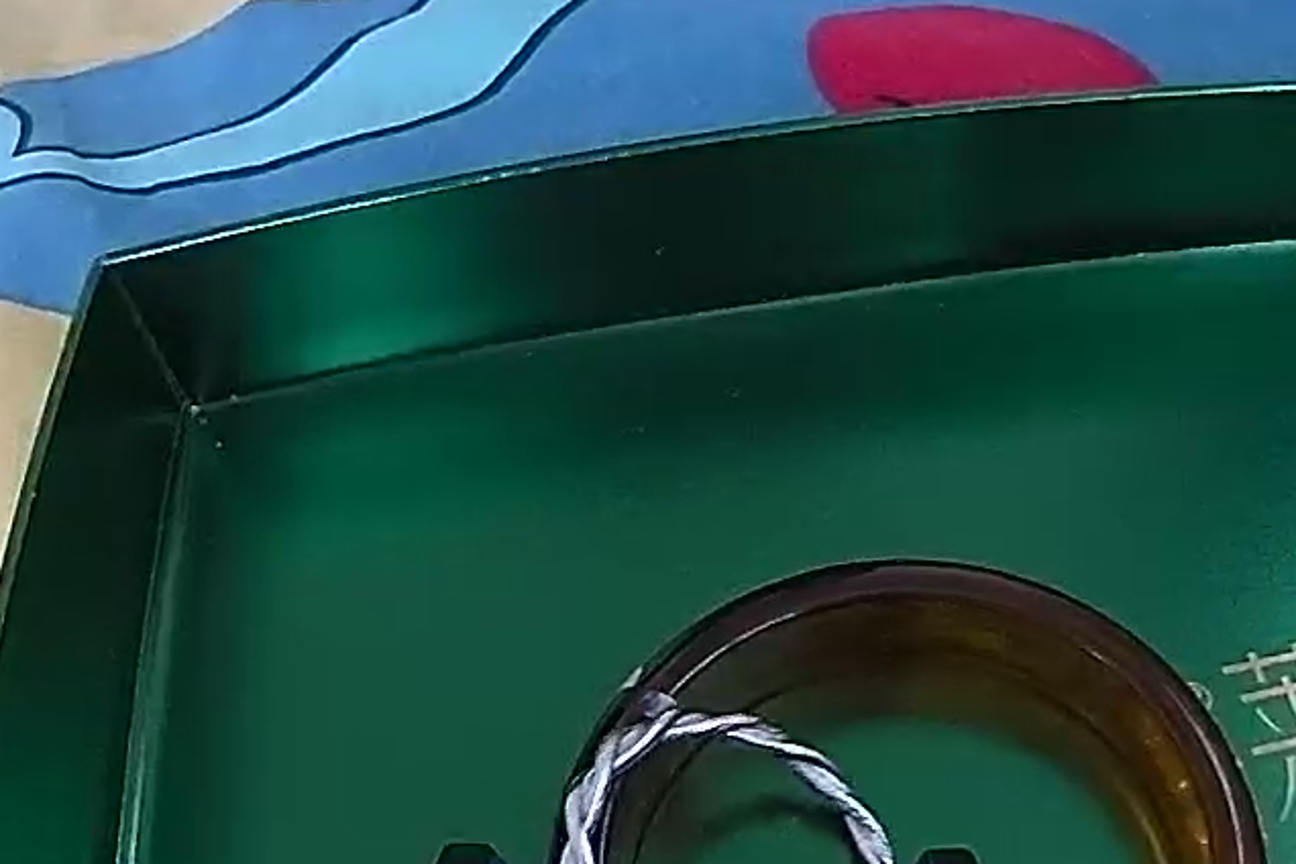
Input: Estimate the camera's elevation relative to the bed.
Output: It's 122mm up.
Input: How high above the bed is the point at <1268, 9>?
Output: Its height is 0mm.
